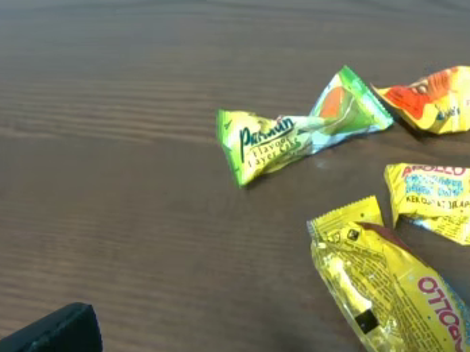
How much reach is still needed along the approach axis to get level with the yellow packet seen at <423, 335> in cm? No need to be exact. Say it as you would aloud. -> Eight centimetres
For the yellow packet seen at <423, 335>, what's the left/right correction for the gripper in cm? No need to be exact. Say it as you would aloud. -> Right six centimetres
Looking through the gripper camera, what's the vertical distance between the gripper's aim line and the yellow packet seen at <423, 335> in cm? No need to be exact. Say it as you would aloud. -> Down eight centimetres
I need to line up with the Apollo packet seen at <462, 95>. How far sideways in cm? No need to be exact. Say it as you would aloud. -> Right twelve centimetres
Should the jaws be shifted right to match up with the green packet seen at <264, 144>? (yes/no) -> No
